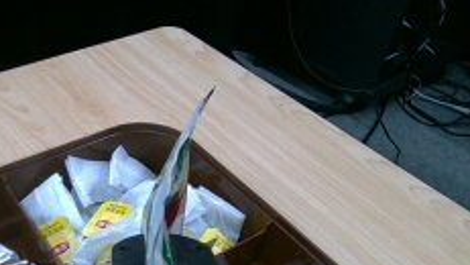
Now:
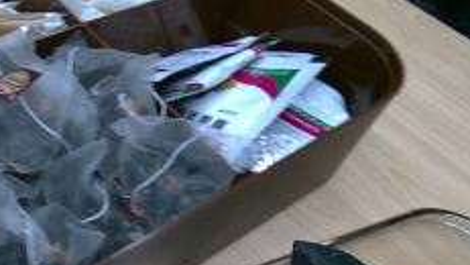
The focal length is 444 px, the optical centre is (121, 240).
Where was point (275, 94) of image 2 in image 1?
out of view
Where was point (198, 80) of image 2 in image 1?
out of view
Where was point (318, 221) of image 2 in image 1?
out of view
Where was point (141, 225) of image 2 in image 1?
out of view
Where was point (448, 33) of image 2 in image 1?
out of view
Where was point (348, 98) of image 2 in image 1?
out of view
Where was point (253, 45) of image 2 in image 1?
out of view
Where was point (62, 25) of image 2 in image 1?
out of view
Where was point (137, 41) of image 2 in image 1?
out of view
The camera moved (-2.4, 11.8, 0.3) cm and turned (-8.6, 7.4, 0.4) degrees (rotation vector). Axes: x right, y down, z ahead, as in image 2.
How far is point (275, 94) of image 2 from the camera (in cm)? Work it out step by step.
Same point in image 1: out of view, so can't triangulate
Estimated depth ≈ 21.4 cm
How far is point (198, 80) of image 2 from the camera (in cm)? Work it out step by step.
Same point in image 1: out of view, so can't triangulate
Estimated depth ≈ 21.8 cm
